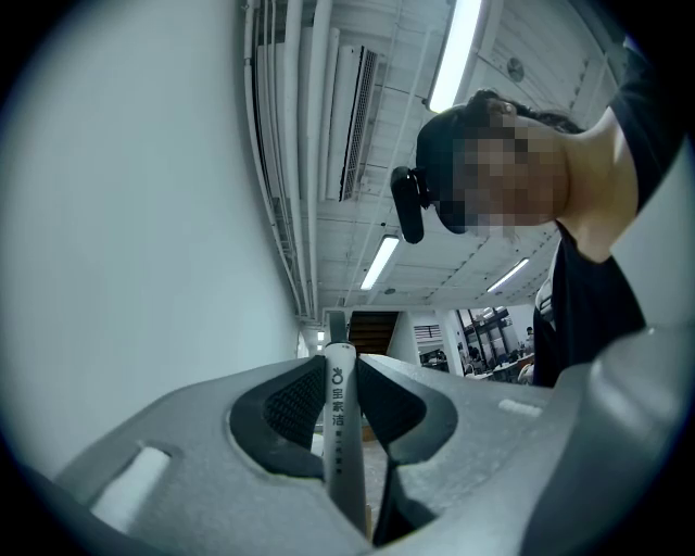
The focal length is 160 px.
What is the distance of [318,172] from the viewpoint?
128.4cm

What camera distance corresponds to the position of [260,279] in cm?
158.6

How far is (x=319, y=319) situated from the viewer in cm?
412.0

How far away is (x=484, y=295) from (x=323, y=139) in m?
5.502

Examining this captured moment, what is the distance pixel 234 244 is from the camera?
1.045 metres

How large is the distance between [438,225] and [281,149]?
212.6 cm

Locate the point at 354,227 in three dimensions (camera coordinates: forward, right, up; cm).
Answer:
(214.2, 17.2, 64.5)

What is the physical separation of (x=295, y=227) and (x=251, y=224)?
46.0 centimetres

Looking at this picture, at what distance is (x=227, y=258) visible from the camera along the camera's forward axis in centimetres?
97.1

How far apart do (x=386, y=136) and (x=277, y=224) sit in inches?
57.73

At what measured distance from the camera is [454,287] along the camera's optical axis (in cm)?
349.7

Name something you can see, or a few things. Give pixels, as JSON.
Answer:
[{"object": "toilet brush", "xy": [340, 445]}]

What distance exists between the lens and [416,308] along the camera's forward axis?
12.659 ft

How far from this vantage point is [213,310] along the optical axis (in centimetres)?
81.3

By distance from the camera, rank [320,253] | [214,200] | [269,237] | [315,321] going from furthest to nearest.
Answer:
[315,321] > [320,253] > [269,237] > [214,200]

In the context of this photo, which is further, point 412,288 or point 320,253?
point 412,288

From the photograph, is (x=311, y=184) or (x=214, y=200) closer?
(x=214, y=200)

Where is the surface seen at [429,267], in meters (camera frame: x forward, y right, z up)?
(2.914, 1.675, 0.152)
